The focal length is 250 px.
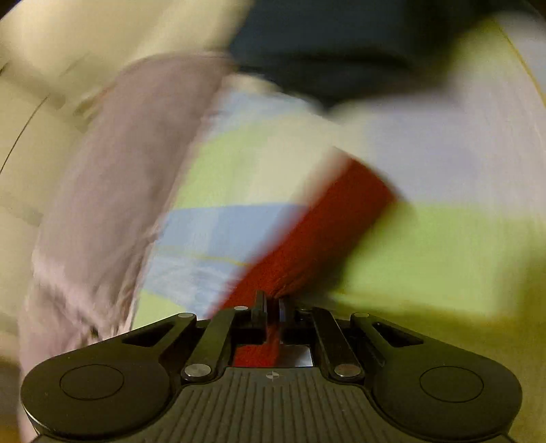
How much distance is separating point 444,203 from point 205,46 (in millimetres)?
557

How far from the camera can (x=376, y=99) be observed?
17.0cm

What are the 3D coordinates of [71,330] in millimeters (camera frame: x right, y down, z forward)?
(-417, 195, 369)

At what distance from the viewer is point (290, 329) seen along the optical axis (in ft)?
0.29

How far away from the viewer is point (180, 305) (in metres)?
0.23

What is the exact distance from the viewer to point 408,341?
68 millimetres

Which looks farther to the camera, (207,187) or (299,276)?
(207,187)

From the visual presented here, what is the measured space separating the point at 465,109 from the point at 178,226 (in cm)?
30.9

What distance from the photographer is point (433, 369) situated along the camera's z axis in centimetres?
5.0

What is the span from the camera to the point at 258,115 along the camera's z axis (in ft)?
0.89

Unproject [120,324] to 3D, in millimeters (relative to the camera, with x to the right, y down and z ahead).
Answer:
(-241, 140, 327)

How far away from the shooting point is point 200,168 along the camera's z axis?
1.038 feet

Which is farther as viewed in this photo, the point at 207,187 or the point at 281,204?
the point at 207,187

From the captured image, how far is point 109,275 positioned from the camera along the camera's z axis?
1.155 ft

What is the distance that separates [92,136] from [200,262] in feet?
1.50

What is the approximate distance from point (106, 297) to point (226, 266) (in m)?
0.29

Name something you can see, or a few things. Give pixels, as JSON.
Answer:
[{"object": "bedspread", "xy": [426, 259]}]

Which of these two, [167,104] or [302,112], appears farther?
[167,104]
